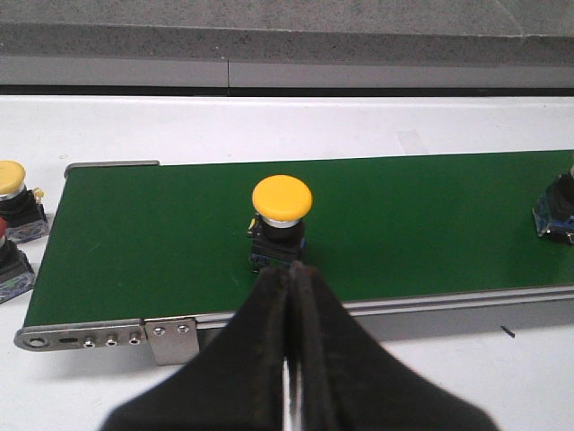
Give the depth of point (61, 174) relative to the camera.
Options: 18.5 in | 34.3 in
18.5 in
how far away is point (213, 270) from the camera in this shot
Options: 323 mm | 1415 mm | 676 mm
323 mm
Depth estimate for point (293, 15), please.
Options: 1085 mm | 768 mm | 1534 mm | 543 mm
543 mm
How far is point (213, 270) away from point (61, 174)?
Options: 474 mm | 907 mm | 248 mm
248 mm
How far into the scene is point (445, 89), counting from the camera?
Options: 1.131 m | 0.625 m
0.625 m
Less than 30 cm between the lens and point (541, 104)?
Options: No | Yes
No
